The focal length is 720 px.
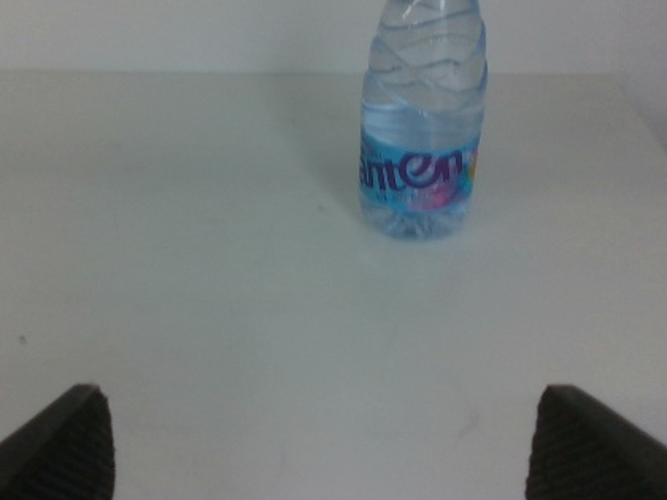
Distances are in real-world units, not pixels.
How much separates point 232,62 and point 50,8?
6.26 inches

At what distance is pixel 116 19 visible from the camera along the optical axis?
595 millimetres

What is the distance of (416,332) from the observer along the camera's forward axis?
1.153ft

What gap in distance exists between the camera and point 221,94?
0.579 metres

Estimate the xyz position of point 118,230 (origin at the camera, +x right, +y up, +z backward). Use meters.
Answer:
(-0.127, 0.011, -0.418)

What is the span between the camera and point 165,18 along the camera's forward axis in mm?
593

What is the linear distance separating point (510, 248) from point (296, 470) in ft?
0.625

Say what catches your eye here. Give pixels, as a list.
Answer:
- water bottle (423,107)

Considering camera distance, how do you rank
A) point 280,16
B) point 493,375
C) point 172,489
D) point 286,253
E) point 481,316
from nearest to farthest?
point 172,489 < point 493,375 < point 481,316 < point 286,253 < point 280,16

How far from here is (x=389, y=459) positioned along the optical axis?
290 mm

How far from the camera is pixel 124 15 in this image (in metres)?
0.593

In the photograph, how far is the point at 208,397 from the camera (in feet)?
1.033

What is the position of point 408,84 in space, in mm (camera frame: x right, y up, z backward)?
(37, 82, -361)

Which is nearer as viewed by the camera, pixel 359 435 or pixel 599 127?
pixel 359 435

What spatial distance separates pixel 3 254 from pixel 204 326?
135 mm

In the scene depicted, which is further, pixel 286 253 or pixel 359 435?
pixel 286 253

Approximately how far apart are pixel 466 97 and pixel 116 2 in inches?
14.01

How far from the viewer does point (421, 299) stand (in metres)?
0.373
